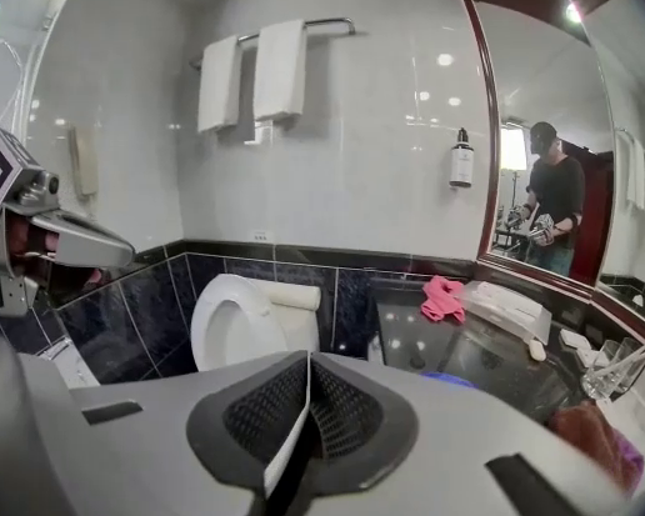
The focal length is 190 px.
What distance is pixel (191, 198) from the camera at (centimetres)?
66.0

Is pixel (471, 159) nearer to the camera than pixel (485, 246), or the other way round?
pixel (471, 159)

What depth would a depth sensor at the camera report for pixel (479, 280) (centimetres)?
53.6

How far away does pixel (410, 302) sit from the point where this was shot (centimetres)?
49.6

